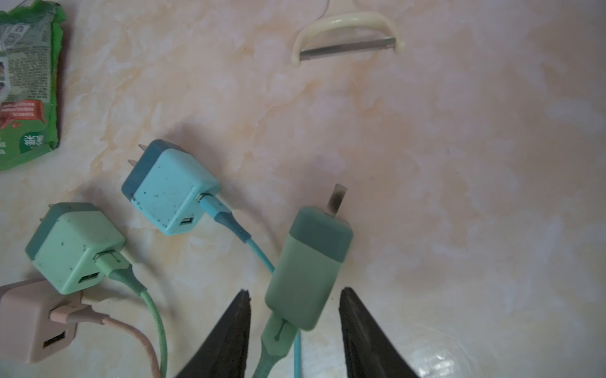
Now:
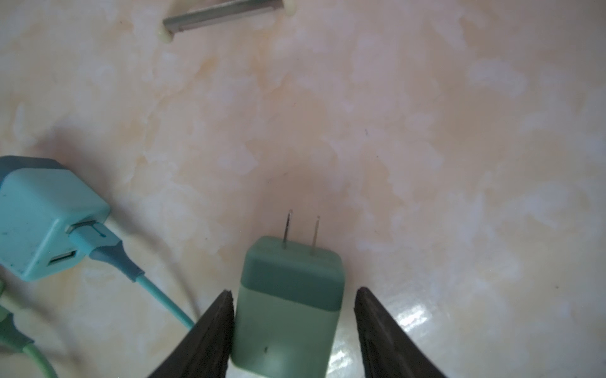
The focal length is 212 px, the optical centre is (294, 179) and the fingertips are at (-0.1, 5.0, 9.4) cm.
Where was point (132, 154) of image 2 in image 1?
[242, 149]
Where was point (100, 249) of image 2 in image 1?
[221, 213]
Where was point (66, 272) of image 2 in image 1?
[177, 237]
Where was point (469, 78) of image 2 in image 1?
[549, 114]
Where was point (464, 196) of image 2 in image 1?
[540, 217]
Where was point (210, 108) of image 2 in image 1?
[310, 119]
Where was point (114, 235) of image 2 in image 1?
[226, 207]
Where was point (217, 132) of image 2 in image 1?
[314, 138]
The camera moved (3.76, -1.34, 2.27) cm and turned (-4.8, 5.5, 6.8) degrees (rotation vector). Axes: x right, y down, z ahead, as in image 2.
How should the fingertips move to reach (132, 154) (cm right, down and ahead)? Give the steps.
Same point in image 1: (242, 149)
Lens distortion: small
Without the rotation = (242, 149) rotated by (4.8, -5.5, -6.8) degrees = (214, 137)
Parallax in x = 214 - 132 = 82 px
Pixels from centre = 214 - 294 = -80 px
Depth = (focal length × move right - pixels from centre × move ahead) / parallax = (212 × 3.76 - (-80) × 2.27) / 82 = (797.12 - (-181.6)) / 82 = 978.72 / 82 = 11.9 cm
Right of the camera = (x - centre x) × depth / focal length = (132 - 294) × 11.9 / 212 = -9.1 cm
Down from the camera = (y - centre y) × depth / focal length = (154 - 179) × 11.9 / 212 = -1.4 cm
Offset = (right, down, depth) - fingertips = (-9.1, -1.4, 11.9) - (-0.1, 5.0, 9.4) = (-9.0, -6.4, 2.5) cm
Is that point where the fingertips would close? no
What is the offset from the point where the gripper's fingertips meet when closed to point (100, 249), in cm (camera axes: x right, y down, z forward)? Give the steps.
Same point in image 1: (221, 213)
Lens distortion: small
Without the rotation = (221, 213) rotated by (4.8, -5.5, -6.8) degrees = (202, 206)
Parallax in x = 202 - 100 = 102 px
Pixels from centre = 202 - 294 = -92 px
Depth = (focal length × move right - pixels from centre × move ahead) / parallax = (212 × 3.76 - (-92) × 2.27) / 102 = (797.12 - (-208.84)) / 102 = 1005.96 / 102 = 9.9 cm
Right of the camera ≈ -9.1 cm
Down from the camera ≈ 3.1 cm
Offset = (right, down, depth) - fingertips = (-9.1, 3.1, 9.9) - (-0.1, 5.0, 9.4) = (-9.0, -1.9, 0.5) cm
Is that point where the fingertips would close? no
